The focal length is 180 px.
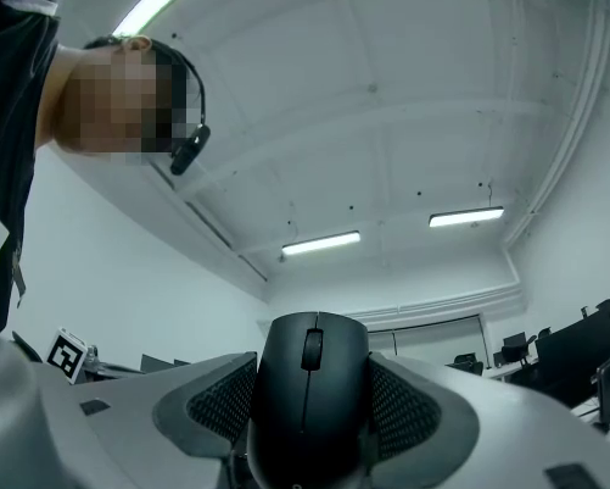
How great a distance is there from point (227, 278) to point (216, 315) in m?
0.79

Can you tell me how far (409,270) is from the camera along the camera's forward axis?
10.948 ft

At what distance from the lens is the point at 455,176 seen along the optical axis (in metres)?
2.21

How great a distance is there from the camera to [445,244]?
10.747ft

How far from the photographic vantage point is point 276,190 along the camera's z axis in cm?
273.2

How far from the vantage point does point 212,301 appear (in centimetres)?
264.7

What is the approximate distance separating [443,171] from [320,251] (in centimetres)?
261.5

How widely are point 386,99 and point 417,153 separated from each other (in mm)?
825

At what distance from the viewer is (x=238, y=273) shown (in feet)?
11.82

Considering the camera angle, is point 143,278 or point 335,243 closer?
point 143,278

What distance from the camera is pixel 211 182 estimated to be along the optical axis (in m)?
2.40

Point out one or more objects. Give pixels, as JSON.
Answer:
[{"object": "black mouse", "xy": [312, 412]}]

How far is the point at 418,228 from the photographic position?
3061 mm

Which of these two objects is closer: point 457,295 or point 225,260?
point 457,295

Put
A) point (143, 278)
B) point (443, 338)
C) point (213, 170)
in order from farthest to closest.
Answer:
1. point (443, 338)
2. point (213, 170)
3. point (143, 278)

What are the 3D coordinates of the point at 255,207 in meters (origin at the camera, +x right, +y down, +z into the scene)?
(-0.827, -0.612, 3.003)

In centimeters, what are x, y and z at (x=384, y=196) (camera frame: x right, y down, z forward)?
(120.3, -74.3, 266.2)

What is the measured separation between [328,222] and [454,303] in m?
2.66
